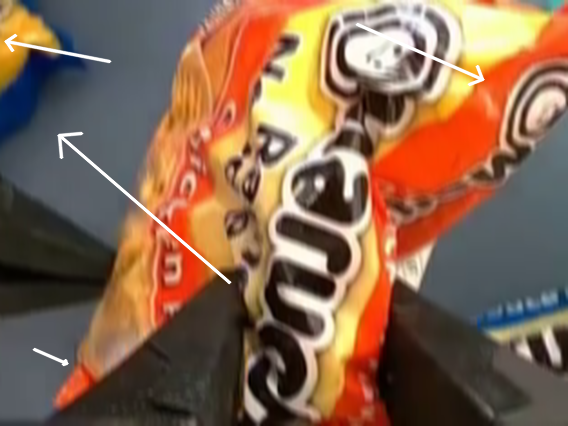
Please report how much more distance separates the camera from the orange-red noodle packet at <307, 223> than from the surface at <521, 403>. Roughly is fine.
My estimate is 2 cm.

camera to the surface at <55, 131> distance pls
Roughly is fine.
Close to 20 cm.

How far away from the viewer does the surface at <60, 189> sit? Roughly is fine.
About 20 cm from the camera.

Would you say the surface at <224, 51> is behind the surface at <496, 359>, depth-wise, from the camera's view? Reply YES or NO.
YES

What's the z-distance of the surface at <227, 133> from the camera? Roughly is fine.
11 cm, roughly.

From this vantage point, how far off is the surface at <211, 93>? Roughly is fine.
Around 12 cm.

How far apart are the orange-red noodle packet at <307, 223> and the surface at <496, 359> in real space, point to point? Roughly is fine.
3 cm

